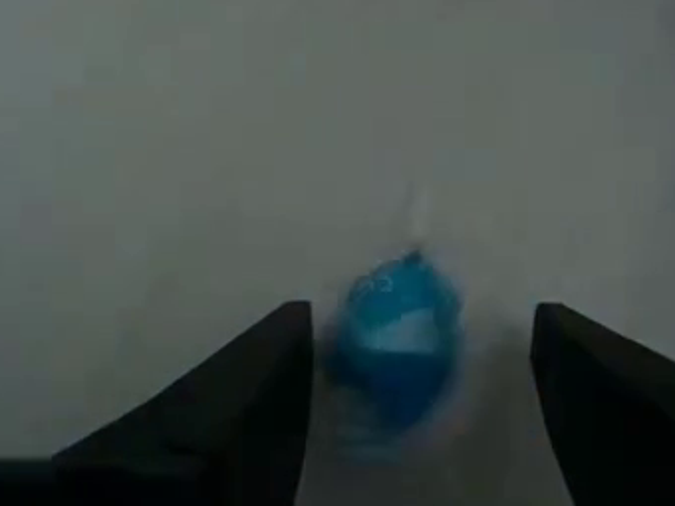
Depth to the surface at x=388, y=266, please. (in mm) Answer in a sentence. Answer: Its depth is about 115 mm.
Between the surface at x=548, y=76 and the surface at x=427, y=237, how far is it? (in mm) Tell me briefly. Answer: Roughly 43 mm in a straight line.
i need the depth for the surface at x=197, y=336
(in mm) Answer in a sentence. Answer: The surface at x=197, y=336 sits about 114 mm away.
depth of the surface at x=270, y=175
(in mm) Answer in a sentence. Answer: The surface at x=270, y=175 sits about 121 mm away.
I'm wondering how far the surface at x=270, y=175 is from the surface at x=388, y=266. (in mm) Tell me briefly. Answer: roughly 28 mm
Tell me how far into the scene the surface at x=322, y=342 sits, measured from the camera. (in mm) Tell me briefly. Answer: Approximately 114 mm.
